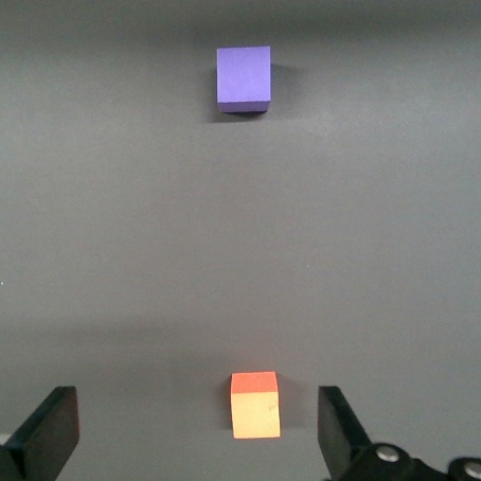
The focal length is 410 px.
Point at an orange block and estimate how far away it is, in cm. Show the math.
Position in the image: (255, 404)
Edge pixels: (253, 372), (256, 438)
Size in pixels = √((256 − 253)² + (438 − 372)²) = 66 px
Actual size ≈ 8.4 cm
Depth = focal length × actual size ÷ size in pixels = 410 × 8.4 ÷ 66 = 52.2 cm
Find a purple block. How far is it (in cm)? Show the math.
Position in the image: (244, 77)
Edge pixels: (216, 79), (271, 79)
Size in pixels = 271 − 216 = 55 px
Actual size ≈ 6.3 cm
Depth = focal length × actual size ÷ size in pixels = 410 × 6.3 ÷ 55 = 47.0 cm
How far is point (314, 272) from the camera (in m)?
0.55
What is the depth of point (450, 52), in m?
0.50
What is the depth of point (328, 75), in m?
0.52
